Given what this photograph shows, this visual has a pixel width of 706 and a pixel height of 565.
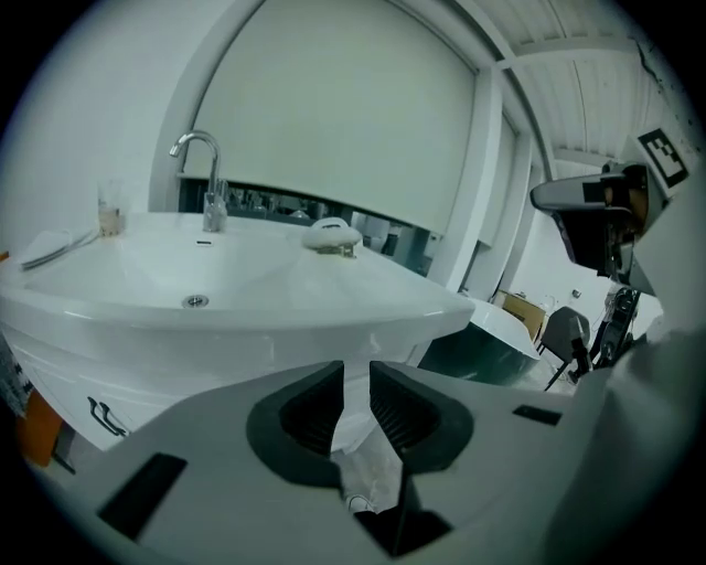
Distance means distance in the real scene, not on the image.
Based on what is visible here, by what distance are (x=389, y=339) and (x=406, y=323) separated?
0.026m

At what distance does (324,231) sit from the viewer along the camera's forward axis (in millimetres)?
467

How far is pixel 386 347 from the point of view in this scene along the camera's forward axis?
0.596 feet

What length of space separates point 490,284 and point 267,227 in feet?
7.179

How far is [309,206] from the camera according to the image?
4.166 ft

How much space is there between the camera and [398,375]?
0.080 meters

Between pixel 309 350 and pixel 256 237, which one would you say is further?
pixel 256 237

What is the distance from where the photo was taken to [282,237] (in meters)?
0.487

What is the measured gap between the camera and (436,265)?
1.196m

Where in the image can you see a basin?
(199, 276)

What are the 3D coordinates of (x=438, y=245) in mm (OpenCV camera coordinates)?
(648, -271, 1174)

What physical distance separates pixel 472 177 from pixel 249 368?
1458 mm

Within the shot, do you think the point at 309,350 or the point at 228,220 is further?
the point at 228,220

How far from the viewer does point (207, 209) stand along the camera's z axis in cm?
33.8

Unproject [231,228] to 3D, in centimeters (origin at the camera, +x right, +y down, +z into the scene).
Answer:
(-36.3, -15.5, 41.9)

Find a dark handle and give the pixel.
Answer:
(106, 418)

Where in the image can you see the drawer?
[63, 374]

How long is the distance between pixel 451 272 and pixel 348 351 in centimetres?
118.8

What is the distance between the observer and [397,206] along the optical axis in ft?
2.870

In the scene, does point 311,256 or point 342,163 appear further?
point 342,163
